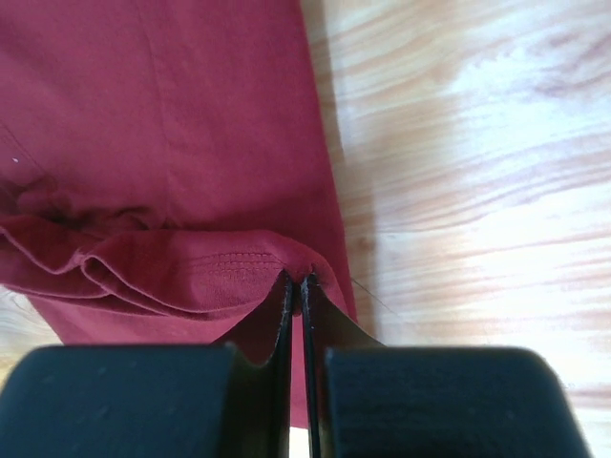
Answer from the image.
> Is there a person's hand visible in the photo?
No, there isn't.
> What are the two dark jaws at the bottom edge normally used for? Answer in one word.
Gripping
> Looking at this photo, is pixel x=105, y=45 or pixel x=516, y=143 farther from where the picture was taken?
Pixel x=105, y=45.
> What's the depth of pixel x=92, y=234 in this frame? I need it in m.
0.219 m.
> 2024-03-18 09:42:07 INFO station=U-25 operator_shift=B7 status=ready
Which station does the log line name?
Station U-25
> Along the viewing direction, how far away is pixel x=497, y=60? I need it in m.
0.125 m.
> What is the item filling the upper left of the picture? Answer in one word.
Cloth
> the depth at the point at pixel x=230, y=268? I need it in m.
0.179 m.
